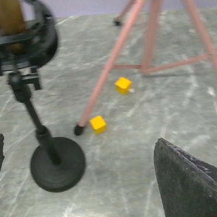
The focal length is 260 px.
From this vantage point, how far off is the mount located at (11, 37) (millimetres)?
Around 261 millimetres
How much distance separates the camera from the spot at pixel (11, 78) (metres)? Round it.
Around 0.27 metres
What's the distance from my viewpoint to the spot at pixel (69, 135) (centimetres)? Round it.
Around 54 centimetres
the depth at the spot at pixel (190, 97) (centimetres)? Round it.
Around 59 centimetres
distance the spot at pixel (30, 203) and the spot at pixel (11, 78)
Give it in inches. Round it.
Around 11 inches
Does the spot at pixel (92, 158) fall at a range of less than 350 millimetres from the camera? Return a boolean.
False
